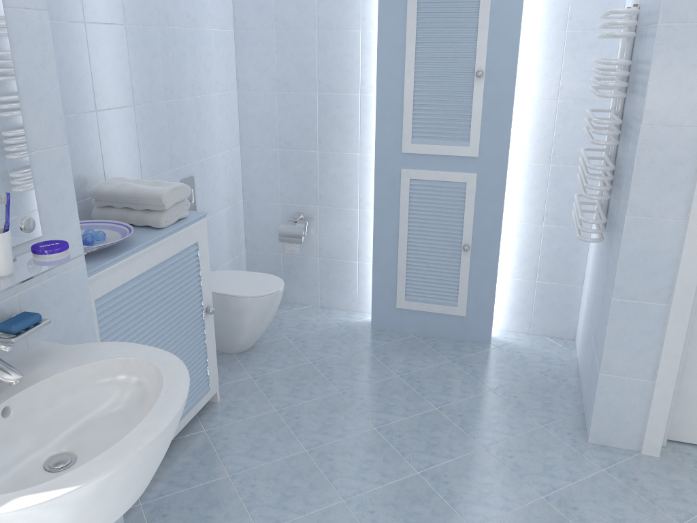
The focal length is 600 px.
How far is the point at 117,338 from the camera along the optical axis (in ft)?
6.80

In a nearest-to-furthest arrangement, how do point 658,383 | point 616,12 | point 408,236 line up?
point 616,12, point 658,383, point 408,236

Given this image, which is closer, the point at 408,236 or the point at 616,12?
the point at 616,12

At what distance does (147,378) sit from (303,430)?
4.07 feet

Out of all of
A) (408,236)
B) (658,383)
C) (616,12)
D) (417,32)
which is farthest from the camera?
(408,236)

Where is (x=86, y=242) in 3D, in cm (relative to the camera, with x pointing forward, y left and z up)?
(204, 88, 6)

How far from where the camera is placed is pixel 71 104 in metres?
2.31

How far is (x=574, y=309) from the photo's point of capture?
3.43m

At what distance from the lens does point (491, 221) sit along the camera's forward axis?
10.5 ft

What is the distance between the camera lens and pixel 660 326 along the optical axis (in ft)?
7.66

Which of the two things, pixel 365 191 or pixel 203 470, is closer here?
pixel 203 470

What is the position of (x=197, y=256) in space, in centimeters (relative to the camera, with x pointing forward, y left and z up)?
(254, 63, 2)

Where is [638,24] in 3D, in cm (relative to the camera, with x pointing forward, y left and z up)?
(241, -116, 95)

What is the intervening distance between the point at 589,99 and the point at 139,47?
2.18 meters

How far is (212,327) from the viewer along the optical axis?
2719 mm

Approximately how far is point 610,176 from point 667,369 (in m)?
0.79

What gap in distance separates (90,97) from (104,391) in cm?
138

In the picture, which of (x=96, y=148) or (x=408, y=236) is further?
(x=408, y=236)

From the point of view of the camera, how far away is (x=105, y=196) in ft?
7.58

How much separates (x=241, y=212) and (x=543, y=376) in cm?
203

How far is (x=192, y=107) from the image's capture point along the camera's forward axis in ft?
10.3

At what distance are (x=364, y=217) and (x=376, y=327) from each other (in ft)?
2.17

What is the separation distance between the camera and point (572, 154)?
3.17 m
